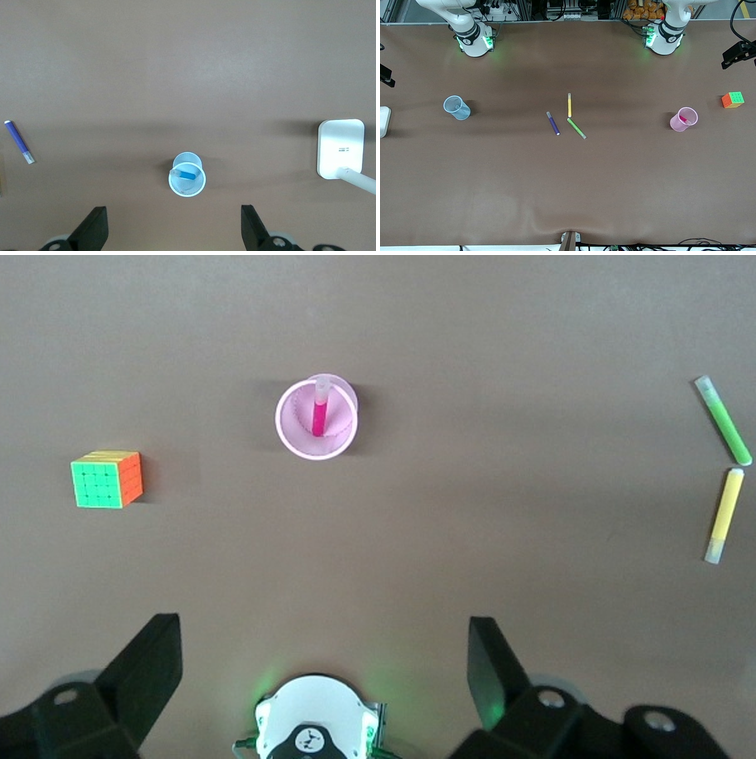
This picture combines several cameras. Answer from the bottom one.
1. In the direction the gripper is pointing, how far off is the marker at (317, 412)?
Around 16.6 inches
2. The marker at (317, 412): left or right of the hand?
Left
